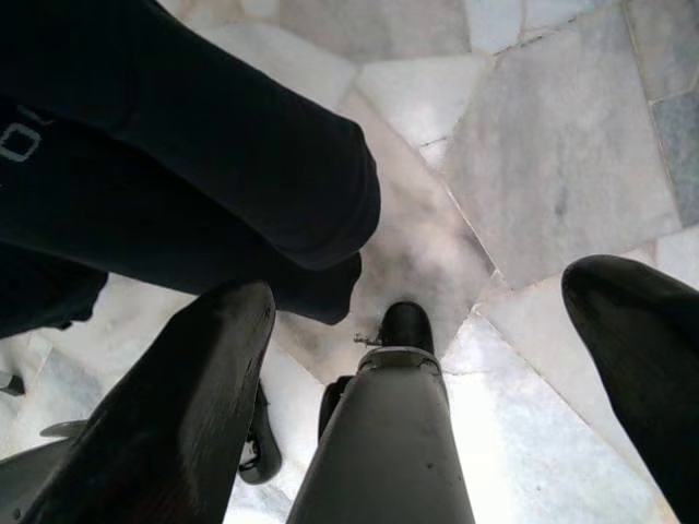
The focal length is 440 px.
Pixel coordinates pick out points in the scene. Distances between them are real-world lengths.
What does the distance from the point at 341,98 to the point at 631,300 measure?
0.618 meters

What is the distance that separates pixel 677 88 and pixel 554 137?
0.528 feet

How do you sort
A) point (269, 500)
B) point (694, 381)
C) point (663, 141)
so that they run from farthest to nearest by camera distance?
point (269, 500), point (663, 141), point (694, 381)

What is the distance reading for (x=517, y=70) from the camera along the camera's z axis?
601 mm

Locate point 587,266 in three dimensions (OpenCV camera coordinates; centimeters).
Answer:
(5.0, 0.2, 9.3)

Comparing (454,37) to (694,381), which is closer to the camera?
(694,381)

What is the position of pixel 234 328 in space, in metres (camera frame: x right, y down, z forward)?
(-0.020, 0.012, 0.076)

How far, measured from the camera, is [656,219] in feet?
1.911

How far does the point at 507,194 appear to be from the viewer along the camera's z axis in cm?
60.9

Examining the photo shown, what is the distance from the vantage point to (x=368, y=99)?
25.07 inches

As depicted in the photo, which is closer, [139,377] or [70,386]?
[139,377]

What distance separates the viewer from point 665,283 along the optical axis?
0.077 m

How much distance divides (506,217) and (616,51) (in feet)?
0.848

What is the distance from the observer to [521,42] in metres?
0.599

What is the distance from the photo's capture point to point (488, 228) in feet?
2.015

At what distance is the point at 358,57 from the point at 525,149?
0.271 m

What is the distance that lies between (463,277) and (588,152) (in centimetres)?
23.6

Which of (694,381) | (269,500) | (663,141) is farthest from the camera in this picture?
(269,500)

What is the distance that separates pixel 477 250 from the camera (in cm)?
61.8

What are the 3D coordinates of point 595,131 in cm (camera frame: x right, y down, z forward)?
(32.9, -16.7, 58.9)

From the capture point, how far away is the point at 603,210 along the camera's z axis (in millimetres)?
591

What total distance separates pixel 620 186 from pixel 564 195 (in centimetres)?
7.3

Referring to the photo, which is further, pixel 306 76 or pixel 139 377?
pixel 306 76
